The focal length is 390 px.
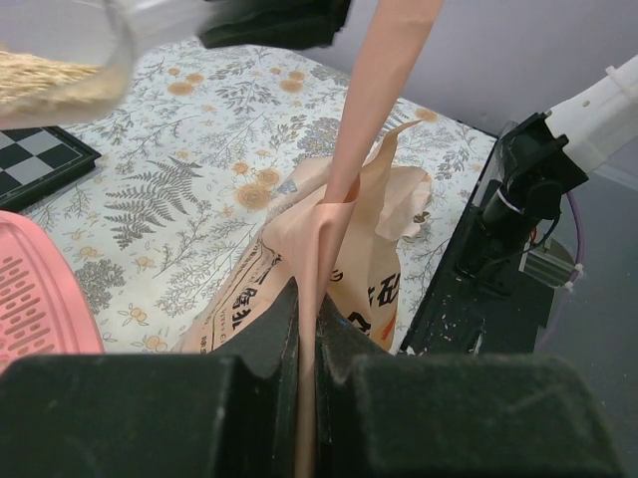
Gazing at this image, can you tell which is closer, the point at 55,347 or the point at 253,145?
the point at 55,347

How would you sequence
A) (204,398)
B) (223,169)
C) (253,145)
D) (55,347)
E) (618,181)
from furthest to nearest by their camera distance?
(618,181), (253,145), (223,169), (55,347), (204,398)

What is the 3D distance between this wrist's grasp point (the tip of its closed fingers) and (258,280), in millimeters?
21

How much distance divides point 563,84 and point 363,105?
2.263 feet

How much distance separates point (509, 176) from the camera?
42.1cm

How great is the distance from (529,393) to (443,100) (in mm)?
774

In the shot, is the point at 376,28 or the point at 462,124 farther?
the point at 462,124

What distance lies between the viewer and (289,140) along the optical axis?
0.572 meters

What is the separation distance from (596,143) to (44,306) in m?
0.485

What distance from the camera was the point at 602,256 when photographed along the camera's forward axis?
513 mm

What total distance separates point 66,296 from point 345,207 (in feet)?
0.870

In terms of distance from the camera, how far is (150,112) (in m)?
0.569

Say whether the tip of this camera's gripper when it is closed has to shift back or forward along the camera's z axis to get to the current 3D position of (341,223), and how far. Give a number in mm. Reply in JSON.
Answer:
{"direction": "back", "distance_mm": 53}

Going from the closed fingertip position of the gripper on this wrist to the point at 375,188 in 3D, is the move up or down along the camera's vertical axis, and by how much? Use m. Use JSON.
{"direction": "up", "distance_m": 0.038}

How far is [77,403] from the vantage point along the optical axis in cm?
3.1

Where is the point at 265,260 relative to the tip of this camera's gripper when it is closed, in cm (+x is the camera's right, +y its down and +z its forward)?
(-1.7, -1.1, 1.0)

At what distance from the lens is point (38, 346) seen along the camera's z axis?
0.809ft

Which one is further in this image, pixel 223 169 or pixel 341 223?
pixel 223 169

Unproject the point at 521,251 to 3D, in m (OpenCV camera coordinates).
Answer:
(0.264, 0.011, 0.487)

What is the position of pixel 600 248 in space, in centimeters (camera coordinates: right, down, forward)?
(39.2, 0.8, 52.3)

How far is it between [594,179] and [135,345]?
705mm

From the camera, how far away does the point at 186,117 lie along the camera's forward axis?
1.879 ft

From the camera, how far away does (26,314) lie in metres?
0.259

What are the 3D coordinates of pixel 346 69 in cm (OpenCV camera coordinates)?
(7.0, -34.2, 76.7)

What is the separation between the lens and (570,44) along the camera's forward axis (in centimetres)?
57.7

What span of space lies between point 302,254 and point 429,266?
381 mm

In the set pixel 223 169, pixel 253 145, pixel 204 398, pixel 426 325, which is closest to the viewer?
pixel 204 398
